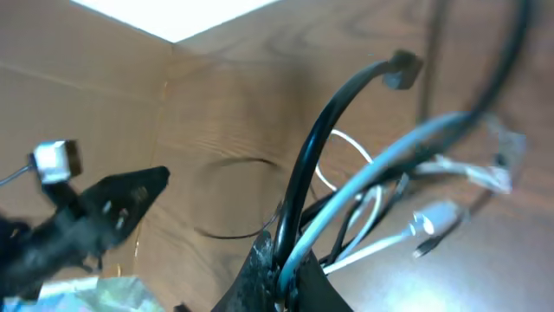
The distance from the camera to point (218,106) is 70 cm.
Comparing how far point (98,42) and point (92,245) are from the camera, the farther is point (98,42).
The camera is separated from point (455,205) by 32 cm.
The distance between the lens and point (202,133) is 73 cm.
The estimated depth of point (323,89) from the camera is 47 cm.
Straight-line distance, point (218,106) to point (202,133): 9 cm.
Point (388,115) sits 38 cm from the camera.
